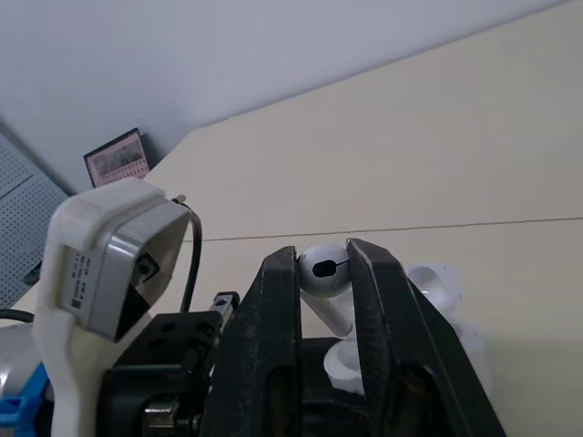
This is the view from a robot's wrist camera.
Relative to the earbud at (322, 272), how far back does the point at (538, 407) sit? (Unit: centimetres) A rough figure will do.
The point at (538, 407) is more remote from the camera than the earbud at (322, 272) by 6cm.
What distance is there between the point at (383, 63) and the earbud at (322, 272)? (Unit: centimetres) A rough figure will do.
The real-world distance between the point at (383, 63) and the earbud at (322, 272) is approximately 63cm.
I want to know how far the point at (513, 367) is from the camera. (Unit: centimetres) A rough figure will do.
Relative to the camera, the point at (513, 367) sits at a depth of 17cm.
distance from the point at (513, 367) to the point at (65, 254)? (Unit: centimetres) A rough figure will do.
distance from the point at (513, 367) to the point at (65, 254) is roughly 19cm
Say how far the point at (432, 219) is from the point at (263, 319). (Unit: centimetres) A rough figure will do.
The actual distance between the point at (432, 219) and the point at (263, 319) is close to 24cm.
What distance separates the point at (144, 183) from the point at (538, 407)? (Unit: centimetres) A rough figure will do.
The point at (538, 407) lies at a distance from the point at (144, 183) of about 18cm.
